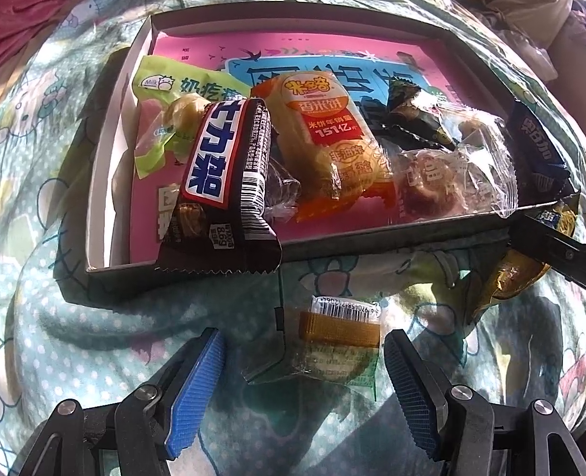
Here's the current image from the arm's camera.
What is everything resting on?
A patterned, light blue-green fabric
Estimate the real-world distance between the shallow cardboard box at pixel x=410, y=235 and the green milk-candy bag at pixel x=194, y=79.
roughly 14.4 cm
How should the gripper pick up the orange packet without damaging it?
Grip it gently so the wrapper doesn't burst and the contents aren't crushed.
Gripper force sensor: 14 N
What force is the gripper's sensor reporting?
14 N
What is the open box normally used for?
Holding small items together
